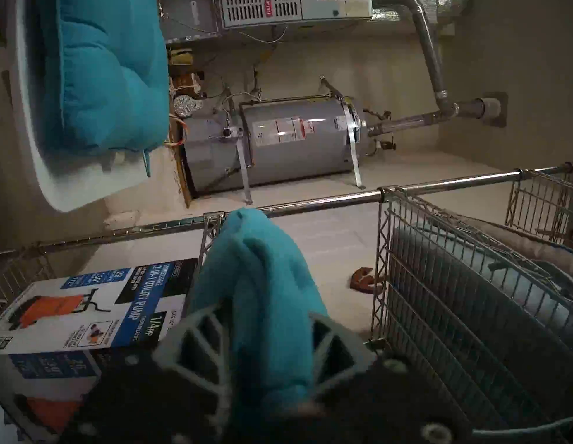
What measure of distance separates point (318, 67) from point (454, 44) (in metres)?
1.327

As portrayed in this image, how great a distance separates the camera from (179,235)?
5.790 feet

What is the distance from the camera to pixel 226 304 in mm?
104

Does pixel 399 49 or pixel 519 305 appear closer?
pixel 519 305

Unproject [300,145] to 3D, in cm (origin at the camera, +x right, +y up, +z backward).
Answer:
(11.2, 59.3, -217.7)

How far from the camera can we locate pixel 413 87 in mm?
2760

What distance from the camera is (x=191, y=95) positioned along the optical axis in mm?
2034

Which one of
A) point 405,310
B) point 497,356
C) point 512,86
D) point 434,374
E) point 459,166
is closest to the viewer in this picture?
point 497,356

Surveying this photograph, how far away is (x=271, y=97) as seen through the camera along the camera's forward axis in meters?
2.499

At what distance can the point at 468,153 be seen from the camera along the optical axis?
2653 mm

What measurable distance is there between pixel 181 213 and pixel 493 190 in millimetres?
2235

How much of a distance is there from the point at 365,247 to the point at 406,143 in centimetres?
192.2

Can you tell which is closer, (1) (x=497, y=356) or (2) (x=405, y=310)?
(1) (x=497, y=356)

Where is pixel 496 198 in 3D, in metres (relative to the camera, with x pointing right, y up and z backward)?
(1.378, 0.156, -1.778)

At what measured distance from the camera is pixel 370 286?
1.078m

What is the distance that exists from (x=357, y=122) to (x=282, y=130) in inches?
23.68

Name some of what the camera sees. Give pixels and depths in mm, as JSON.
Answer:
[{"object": "teal fabric", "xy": [255, 268], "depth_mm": 105}]

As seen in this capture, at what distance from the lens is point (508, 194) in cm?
183.6
